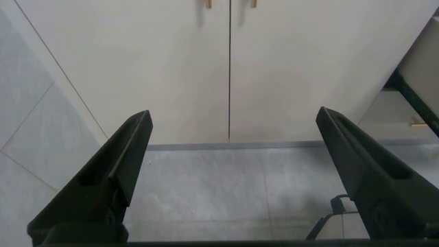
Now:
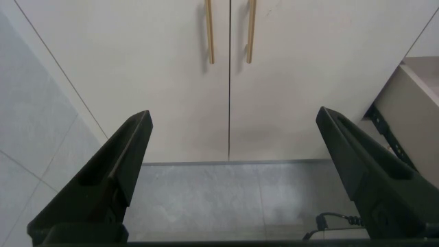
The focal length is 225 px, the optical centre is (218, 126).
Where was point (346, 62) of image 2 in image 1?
[368, 13]
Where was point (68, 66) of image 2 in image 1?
[35, 14]
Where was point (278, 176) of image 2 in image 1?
[283, 161]
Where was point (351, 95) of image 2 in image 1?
[370, 59]
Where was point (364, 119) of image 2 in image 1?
[385, 89]
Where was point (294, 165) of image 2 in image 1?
[301, 149]
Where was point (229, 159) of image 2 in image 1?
[229, 141]
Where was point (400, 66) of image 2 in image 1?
[433, 19]
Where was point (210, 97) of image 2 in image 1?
[207, 59]
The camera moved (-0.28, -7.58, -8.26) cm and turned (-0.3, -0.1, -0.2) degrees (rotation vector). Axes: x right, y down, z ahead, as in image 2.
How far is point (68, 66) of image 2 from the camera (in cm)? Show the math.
Same point in image 1: (35, 14)
Lens distortion: small
Corrected for the turn = (35, 14) rotated by (0.3, 0.1, 0.2) degrees = (36, 12)
Shift in y = 12 - 66 = -54 px
Pixels from centre = 12 - 126 = -114 px
Depth = (focal length * move down - pixels from centre * move ahead) / shift = (225 * (-7.58) - (-114) * (-8.26)) / (-54) = (-1705.5 - 941.64) / (-54) = -2647.14 / (-54) = 49.0 cm
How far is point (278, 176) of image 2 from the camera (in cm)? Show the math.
Same point in image 1: (283, 161)
Lens distortion: small
Corrected for the turn = (283, 161) rotated by (0.3, 0.1, 0.2) degrees = (283, 160)
Shift in y = 160 - 176 = -16 px
Pixels from centre = 160 - 126 = 34 px
Depth = (focal length * move down - pixels from centre * move ahead) / shift = (225 * (-7.58) - 34 * (-8.26)) / (-16) = (-1705.5 - (-280.84)) / (-16) = -1424.66 / (-16) = 89.0 cm
